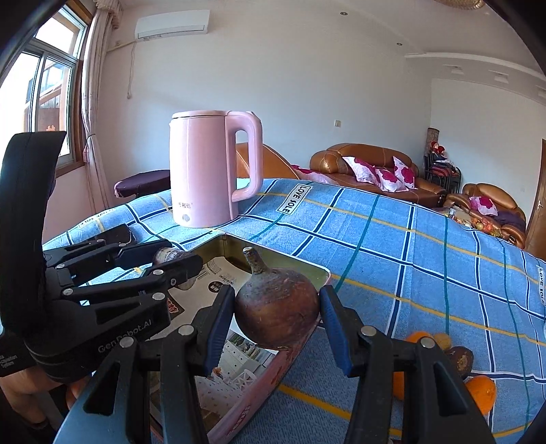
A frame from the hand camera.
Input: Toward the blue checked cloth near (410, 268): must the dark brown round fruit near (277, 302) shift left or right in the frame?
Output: right
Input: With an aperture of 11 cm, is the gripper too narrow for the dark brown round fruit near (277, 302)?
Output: no
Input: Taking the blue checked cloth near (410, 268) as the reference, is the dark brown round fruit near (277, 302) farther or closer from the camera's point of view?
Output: closer
